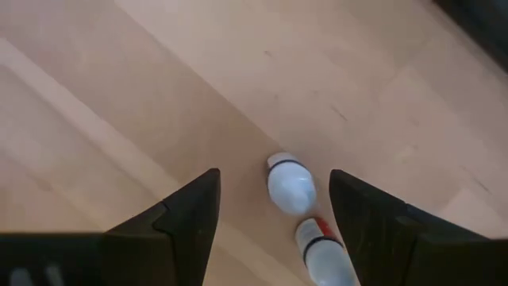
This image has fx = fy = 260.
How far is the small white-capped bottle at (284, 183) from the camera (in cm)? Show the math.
Real size ~ 1.9 cm
Opposite edges: (267, 183), (313, 183)
Size in pixels = 313 - 267 = 46 px
Distance from the camera = focal length * real size / size in pixels = 260 * 1.9 / 46 = 10.7 cm
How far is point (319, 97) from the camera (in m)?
0.12
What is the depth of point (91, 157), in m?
0.12
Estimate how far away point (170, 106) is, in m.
0.12
